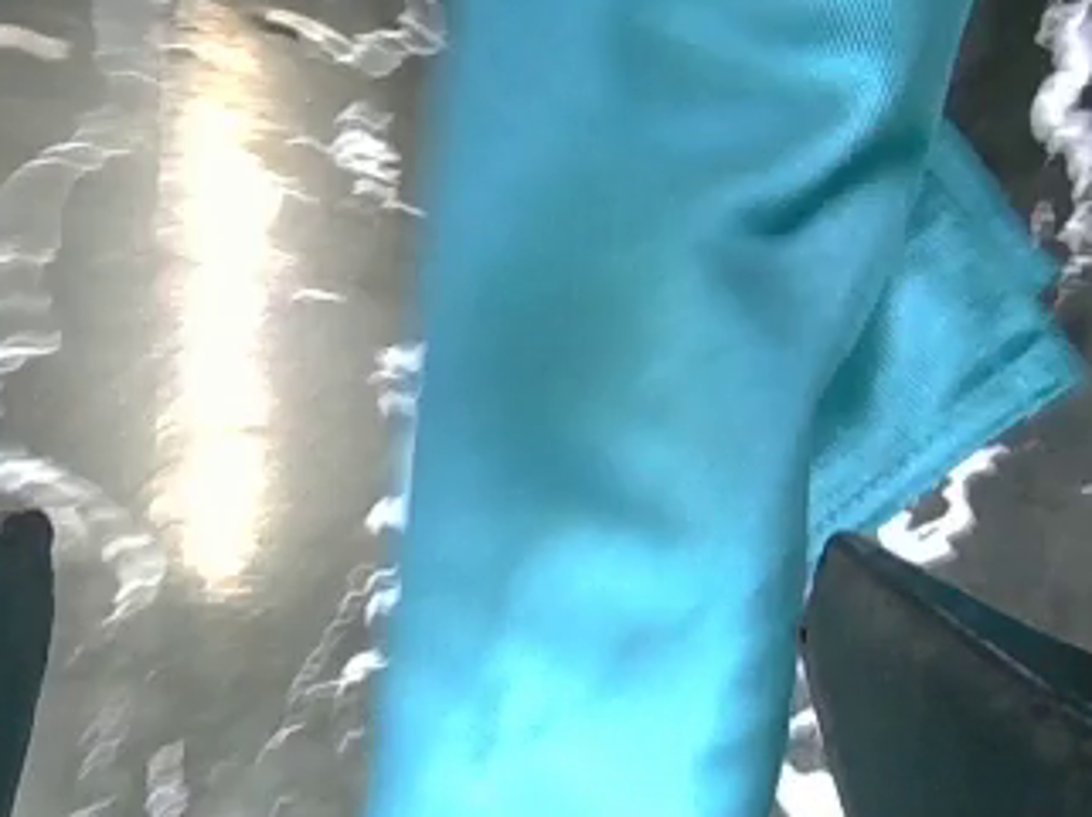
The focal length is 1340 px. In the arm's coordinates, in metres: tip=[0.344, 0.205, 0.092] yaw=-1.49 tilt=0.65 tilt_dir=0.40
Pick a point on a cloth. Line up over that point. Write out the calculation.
Cloth: pixel (736, 294)
Where the gripper would land: (485, 452)
Error right in the image ≈ 0.033 m
Error up in the image ≈ 0.023 m
Image right, in the arm's axes = (cos(yaw), sin(yaw)) = (cos(-1.49), sin(-1.49)) = (0.081, -0.997)
Image up, in the arm's axes = (-sin(yaw), cos(yaw)) = (0.997, 0.081)
Move = error right × image right + error up × image up = 0.033 × (0.081, -0.997) + 0.023 × (0.997, 0.081) = (0.026, -0.031) m
New position = tip + move = (0.344, 0.205) + (0.026, -0.031) = (0.370, 0.174) m
Length of the move = √(0.026² + (-0.031)²) = 0.040 m
Lined up before the move (within 0.02 m)? 0.040 ≥ 0.02, so no
